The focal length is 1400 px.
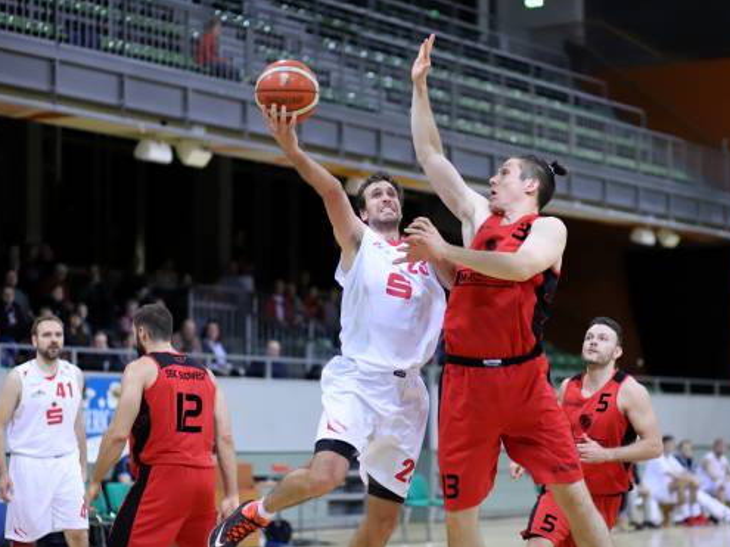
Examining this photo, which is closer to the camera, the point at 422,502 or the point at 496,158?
the point at 422,502

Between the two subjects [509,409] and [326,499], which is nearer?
[509,409]

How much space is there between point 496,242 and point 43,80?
421 inches

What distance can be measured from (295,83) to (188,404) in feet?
6.11

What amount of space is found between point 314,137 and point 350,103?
1.27m

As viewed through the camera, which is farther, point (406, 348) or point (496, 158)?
point (496, 158)

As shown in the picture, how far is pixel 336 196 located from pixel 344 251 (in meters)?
0.34

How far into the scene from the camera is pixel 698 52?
99.2 feet

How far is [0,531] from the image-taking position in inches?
604

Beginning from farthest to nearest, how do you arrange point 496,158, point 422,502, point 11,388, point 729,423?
point 729,423, point 496,158, point 422,502, point 11,388

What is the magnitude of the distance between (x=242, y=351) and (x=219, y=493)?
5132 mm

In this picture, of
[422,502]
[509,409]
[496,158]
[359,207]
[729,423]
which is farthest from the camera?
[729,423]

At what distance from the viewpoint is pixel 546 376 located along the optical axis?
21.8 feet

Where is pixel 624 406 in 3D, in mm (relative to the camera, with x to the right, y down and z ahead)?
(1514, 774, 8139)

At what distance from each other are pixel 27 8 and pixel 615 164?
1309cm

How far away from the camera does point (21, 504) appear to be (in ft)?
32.4

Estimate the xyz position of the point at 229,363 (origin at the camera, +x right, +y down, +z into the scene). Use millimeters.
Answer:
(-1912, 1268, 19662)

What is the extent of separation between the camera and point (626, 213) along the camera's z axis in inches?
1031

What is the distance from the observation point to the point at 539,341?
6691mm

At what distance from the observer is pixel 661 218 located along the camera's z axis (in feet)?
88.5

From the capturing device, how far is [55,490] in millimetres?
9949

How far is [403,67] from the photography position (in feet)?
74.0

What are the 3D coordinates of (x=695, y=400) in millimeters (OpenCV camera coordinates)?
(6252, 2400, 26418)
